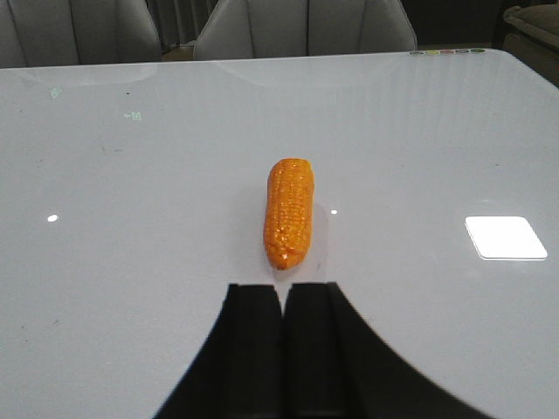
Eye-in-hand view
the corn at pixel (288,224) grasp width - 3.7 cm
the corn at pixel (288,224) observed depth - 34.0 cm
